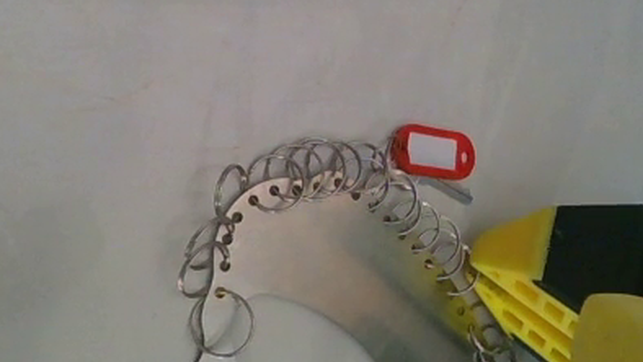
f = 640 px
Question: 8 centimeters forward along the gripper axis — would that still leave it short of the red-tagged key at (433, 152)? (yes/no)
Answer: Yes

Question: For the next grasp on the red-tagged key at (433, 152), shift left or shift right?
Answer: That's right.

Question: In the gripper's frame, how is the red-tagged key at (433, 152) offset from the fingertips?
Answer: It's 8.2 centimeters to the right, 7.7 centimeters down and 17.8 centimeters forward.

